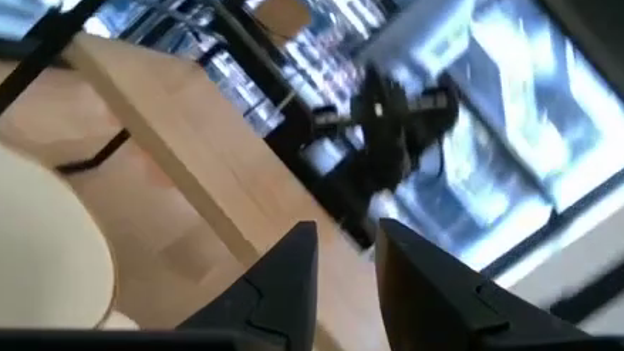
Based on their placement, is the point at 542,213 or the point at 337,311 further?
the point at 542,213

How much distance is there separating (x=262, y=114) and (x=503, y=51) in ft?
9.126

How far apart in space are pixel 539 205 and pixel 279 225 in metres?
3.562

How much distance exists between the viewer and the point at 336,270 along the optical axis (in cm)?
32.7

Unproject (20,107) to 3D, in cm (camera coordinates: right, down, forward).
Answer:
(-26.4, -6.2, 40.2)

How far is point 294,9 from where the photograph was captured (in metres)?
1.287

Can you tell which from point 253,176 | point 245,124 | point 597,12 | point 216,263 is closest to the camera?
point 253,176

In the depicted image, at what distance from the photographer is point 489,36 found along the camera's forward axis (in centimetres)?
330.3

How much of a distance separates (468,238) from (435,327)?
366.7 centimetres

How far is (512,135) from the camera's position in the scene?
3388 mm

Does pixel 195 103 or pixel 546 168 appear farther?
pixel 546 168

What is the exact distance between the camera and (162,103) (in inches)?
10.83

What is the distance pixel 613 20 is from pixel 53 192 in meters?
3.885

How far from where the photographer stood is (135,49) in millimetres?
298

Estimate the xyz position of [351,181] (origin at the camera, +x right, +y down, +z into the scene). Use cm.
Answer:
(6.0, 0.8, 70.6)

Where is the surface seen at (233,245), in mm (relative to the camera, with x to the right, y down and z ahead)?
(-41, 36, 241)

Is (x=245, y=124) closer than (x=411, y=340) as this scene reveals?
No

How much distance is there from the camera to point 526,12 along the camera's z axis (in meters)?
3.247

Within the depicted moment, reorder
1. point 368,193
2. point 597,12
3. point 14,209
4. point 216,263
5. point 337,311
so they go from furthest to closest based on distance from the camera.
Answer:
point 597,12 > point 368,193 > point 216,263 > point 337,311 > point 14,209

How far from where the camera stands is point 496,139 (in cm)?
340.7

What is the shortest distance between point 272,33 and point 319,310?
43.16 inches

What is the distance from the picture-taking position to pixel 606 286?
0.616 metres

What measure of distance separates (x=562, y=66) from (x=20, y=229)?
3.723m
